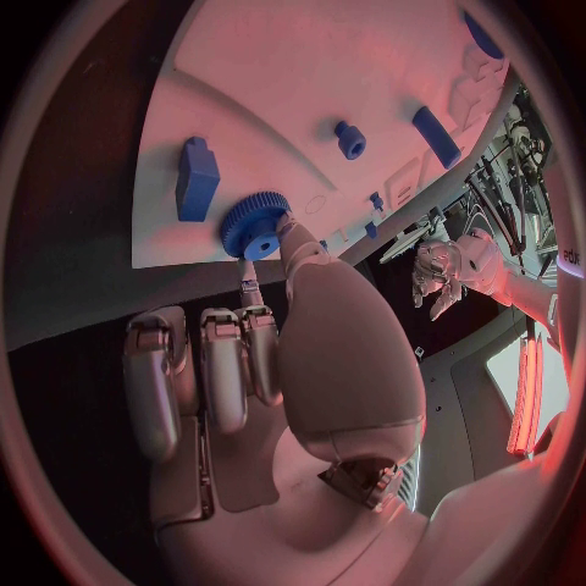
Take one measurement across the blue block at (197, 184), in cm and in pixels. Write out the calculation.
True size ≈ 3.1 cm
Edge pixels: (192, 222), (204, 139)
Size in the image = √((204 − 192)² + (222 − 139)²) = 84 px
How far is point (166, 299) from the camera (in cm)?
16.6
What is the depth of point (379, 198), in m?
0.182
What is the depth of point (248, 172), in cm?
8.6
